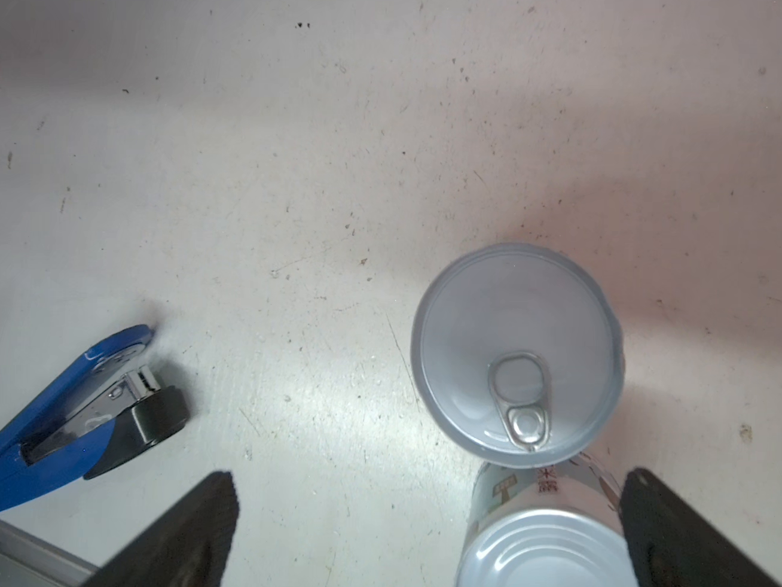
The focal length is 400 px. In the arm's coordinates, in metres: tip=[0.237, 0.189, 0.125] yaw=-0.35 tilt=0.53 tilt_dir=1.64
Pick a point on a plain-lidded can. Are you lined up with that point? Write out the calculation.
Plain-lidded can: at (549, 558)
Spot straight below the gripper: (459, 411)
Error right in the picture ~ 0.032 m
Error up in the picture ~ -0.046 m
Picture right, in the arm's axes = (cos(yaw), sin(yaw)) = (cos(-0.35), sin(-0.35)) = (0.939, -0.343)
Picture up, in the arm's axes = (-sin(yaw), cos(yaw)) = (0.343, 0.939)
Move = error right * picture right + error up * picture up = 0.032 * (0.939, -0.343) + (-0.046) * (0.343, 0.939) = (0.014, -0.054) m
Goal = tip + move = (0.237, 0.189) + (0.014, -0.054) = (0.251, 0.135) m
Length of the move = sqrt(0.014**2 + (-0.054)**2) = 0.056 m
Lined up (within 0.02 m)? 0.056 >= 0.02, so no
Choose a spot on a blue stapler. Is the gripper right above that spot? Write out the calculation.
Blue stapler: at (63, 422)
Spot straight below the gripper: (459, 411)
Error right in the picture ~ -0.250 m
Error up in the picture ~ -0.037 m
Picture right, in the arm's axes = (cos(yaw), sin(yaw)) = (cos(-0.35), sin(-0.35)) = (0.939, -0.343)
Picture up, in the arm's axes = (-sin(yaw), cos(yaw)) = (0.343, 0.939)
Move = error right * picture right + error up * picture up = -0.250 * (0.939, -0.343) + (-0.037) * (0.343, 0.939) = (-0.247, 0.051) m
Goal = tip + move = (0.237, 0.189) + (-0.247, 0.051) = (-0.010, 0.240) m
Length of the move = sqrt((-0.247)**2 + 0.051**2) = 0.252 m
Lined up (within 0.02 m)? 0.252 >= 0.02, so no
